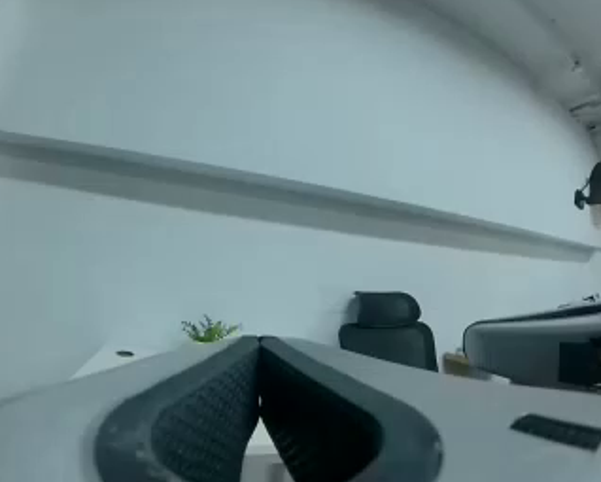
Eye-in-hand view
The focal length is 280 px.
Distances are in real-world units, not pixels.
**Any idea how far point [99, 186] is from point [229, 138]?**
57.1 cm.

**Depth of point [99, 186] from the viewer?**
95.5 cm.

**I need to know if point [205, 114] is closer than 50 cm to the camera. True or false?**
False.

